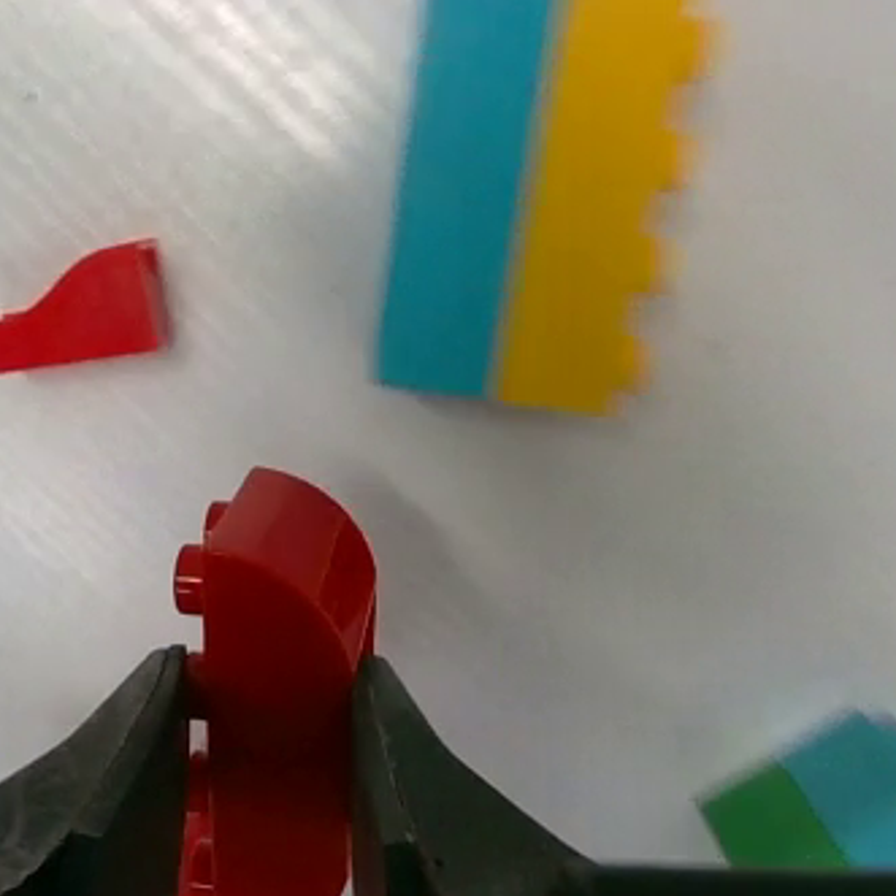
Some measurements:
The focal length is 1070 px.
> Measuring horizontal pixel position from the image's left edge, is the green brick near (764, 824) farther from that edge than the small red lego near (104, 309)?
Yes
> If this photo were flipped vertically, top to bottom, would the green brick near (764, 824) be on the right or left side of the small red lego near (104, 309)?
Right
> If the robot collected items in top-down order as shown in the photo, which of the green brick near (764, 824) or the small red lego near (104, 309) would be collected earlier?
The small red lego
